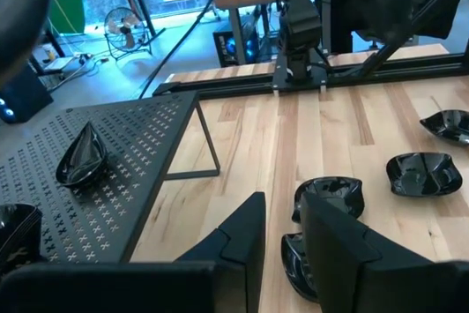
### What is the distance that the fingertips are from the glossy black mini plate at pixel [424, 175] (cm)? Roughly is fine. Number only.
35

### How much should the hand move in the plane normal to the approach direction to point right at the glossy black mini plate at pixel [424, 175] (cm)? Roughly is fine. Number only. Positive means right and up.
(21, -10)

